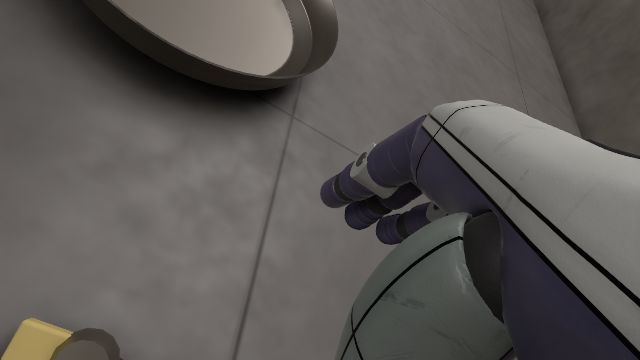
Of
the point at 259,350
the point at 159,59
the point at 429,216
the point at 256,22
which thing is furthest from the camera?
the point at 256,22

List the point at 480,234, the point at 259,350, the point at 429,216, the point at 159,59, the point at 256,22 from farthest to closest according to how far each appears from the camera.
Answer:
1. the point at 256,22
2. the point at 159,59
3. the point at 259,350
4. the point at 429,216
5. the point at 480,234

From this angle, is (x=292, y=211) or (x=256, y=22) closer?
(x=292, y=211)

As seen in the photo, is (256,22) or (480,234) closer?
(480,234)

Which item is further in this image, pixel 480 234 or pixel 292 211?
pixel 292 211

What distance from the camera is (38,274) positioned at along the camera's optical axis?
0.393 meters

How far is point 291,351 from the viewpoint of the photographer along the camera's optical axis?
49.7 centimetres

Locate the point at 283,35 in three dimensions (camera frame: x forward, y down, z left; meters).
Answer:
(0.768, -0.248, 0.063)

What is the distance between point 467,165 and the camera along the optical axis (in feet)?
0.313

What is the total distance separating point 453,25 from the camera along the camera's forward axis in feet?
4.207

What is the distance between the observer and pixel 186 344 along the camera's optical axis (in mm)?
436

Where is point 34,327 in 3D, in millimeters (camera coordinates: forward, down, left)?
(346, 114, 221)

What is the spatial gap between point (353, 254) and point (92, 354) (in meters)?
0.355

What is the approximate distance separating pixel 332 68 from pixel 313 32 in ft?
0.236

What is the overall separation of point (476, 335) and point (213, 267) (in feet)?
1.458

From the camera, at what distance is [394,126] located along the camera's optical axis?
2.764 ft

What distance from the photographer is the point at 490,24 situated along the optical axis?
148.6 cm

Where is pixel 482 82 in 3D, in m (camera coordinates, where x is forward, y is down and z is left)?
(1.200, -0.261, -0.435)

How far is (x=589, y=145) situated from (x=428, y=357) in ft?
0.163

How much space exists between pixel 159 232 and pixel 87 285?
0.288ft

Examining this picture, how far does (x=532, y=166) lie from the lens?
0.260 ft

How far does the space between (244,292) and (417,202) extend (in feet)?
1.240

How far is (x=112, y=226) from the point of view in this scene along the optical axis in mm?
450
